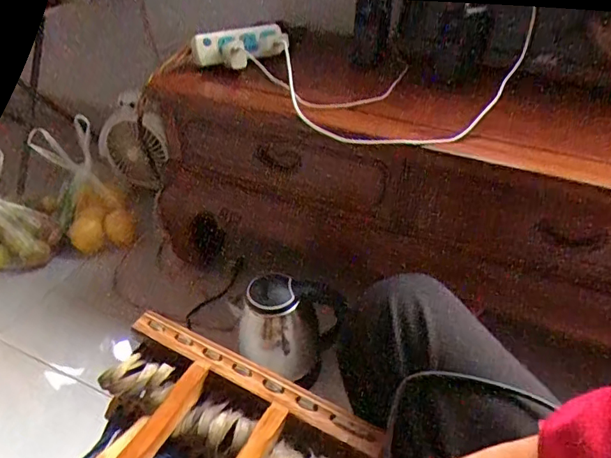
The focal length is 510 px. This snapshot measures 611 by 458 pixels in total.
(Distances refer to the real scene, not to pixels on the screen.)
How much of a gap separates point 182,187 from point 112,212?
9.23 inches

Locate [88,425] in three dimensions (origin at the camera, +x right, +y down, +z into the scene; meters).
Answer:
(-0.355, 0.322, 0.833)

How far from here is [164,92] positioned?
1.002 m

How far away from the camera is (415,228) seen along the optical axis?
0.824m

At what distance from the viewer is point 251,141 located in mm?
921

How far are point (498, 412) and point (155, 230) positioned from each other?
2.927 feet

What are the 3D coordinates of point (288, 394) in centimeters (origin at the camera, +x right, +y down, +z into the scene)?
(-1.8, 17.2, 52.8)

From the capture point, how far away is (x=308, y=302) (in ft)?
2.924

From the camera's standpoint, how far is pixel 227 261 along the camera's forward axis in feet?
3.609

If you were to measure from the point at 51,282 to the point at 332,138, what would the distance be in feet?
2.652

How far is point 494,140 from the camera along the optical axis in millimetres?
750

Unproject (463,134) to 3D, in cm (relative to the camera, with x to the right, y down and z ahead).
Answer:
(23.3, -13.9, 74.9)

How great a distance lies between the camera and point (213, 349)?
0.571m

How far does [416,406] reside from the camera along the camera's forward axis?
1.494 ft

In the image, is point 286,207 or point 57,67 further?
point 57,67

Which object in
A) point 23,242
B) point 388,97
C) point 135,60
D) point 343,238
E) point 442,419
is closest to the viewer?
point 442,419

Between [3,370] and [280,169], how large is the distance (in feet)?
2.086

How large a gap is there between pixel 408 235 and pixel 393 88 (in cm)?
26.2

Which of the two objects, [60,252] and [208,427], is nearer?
[208,427]

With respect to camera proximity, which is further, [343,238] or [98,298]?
[98,298]

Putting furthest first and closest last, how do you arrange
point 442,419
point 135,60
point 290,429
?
1. point 135,60
2. point 290,429
3. point 442,419

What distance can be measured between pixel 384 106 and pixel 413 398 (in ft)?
1.480

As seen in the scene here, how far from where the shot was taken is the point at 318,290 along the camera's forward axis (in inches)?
34.27
